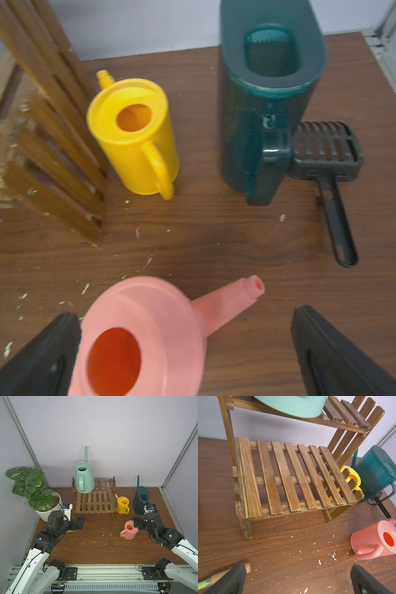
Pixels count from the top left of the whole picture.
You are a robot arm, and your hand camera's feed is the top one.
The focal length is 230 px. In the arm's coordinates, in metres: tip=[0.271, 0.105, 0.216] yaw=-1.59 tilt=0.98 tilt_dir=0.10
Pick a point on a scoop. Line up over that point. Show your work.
Scoop: pixel (324, 168)
Going straight down, the gripper lands at: (196, 324)
Gap right in the image ≈ 0.159 m
Gap up in the image ≈ 0.169 m
Image right, in the arm's axes = (cos(yaw), sin(yaw)) = (cos(-1.59), sin(-1.59)) = (-0.019, -1.000)
Image up, in the arm's axes = (-sin(yaw), cos(yaw)) = (1.000, -0.019)
Move = gap right × image right + gap up × image up = 0.159 × (-0.019, -1.000) + 0.169 × (1.000, -0.019) = (0.166, -0.162) m
Goal = tip + move = (0.271, 0.105) + (0.166, -0.162) = (0.437, -0.057) m
Length of the move = √(0.166² + (-0.162)²) = 0.232 m
Lined up before the move (within 0.02 m)? 0.232 ≥ 0.02, so no
